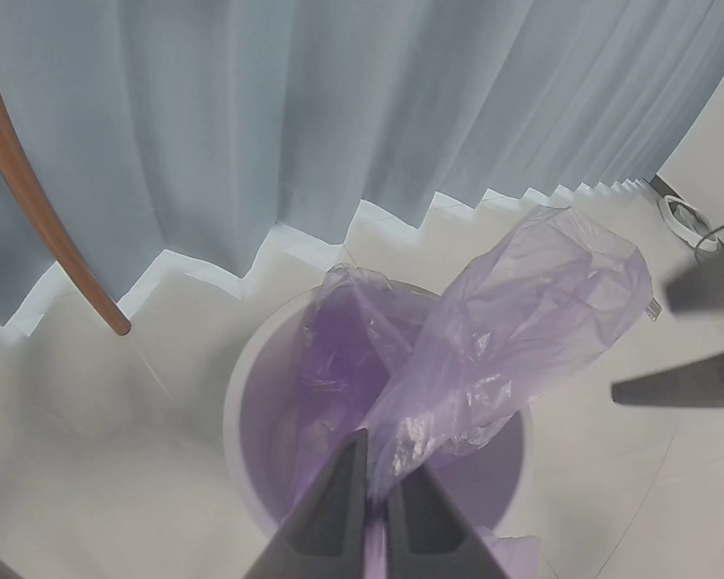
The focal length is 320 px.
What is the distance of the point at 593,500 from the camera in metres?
0.41

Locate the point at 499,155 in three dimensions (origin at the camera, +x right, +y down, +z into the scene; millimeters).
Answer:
(294, -282, 606)

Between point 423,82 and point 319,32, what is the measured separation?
7.82 inches

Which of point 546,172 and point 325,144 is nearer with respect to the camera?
point 325,144

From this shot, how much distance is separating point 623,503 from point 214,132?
0.84 metres

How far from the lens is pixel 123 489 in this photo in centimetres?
29.9

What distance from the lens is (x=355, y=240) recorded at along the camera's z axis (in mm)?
621

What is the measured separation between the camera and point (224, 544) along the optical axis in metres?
0.30

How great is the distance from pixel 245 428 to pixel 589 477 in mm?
577

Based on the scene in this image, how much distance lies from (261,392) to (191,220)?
0.29m

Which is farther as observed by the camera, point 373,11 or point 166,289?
point 166,289

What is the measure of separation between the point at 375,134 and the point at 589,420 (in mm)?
621

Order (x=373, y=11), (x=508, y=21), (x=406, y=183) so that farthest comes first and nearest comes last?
(x=406, y=183) → (x=508, y=21) → (x=373, y=11)

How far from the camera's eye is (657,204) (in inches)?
50.89

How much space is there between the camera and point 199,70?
0.23 metres

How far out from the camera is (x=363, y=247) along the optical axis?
2.020ft

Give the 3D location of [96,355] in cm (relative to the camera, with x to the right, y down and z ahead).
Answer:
(-38.5, 10.3, 37.7)

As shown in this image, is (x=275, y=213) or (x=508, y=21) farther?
(x=275, y=213)

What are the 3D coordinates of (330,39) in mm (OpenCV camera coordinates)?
(-36, -274, 287)

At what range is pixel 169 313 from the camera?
44.6cm

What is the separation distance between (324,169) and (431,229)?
13.42 inches

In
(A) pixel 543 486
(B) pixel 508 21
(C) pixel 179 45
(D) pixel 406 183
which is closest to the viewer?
(C) pixel 179 45

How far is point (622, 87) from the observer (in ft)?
1.93
